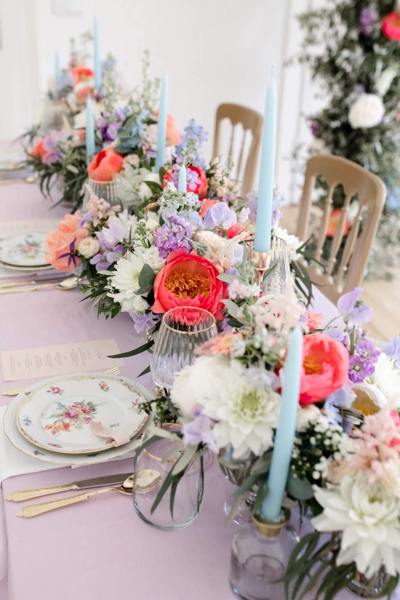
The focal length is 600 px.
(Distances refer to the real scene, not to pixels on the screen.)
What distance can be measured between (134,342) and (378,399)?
1.92ft

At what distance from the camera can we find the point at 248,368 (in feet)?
2.28

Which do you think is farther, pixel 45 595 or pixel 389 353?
pixel 389 353

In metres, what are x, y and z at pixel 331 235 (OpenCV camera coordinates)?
(0.75, -0.37, 3.43)

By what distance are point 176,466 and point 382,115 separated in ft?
9.08

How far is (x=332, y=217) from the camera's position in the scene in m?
3.34

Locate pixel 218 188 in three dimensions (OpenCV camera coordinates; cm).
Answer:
(4, -26, 138)

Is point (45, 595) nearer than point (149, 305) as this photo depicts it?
Yes

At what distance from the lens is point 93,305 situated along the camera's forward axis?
3.71 feet

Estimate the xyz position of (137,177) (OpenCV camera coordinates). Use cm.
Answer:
(-15, -29, 142)

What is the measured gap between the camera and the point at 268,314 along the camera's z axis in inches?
29.2

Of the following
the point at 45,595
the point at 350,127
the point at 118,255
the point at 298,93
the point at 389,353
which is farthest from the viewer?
the point at 298,93

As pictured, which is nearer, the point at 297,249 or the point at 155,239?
the point at 155,239

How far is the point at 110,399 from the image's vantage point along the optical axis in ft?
3.33

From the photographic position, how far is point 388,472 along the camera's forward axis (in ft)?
2.04

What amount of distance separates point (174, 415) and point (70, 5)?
326 cm

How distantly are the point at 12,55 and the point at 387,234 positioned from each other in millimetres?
2420

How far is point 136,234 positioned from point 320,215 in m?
3.05

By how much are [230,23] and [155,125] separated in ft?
8.45

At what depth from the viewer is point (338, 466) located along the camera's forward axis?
2.17ft

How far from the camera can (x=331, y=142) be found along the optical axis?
3.27 m

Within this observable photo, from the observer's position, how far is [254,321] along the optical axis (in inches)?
29.4

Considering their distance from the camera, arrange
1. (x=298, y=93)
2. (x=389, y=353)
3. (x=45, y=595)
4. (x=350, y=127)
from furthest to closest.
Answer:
(x=298, y=93)
(x=350, y=127)
(x=389, y=353)
(x=45, y=595)
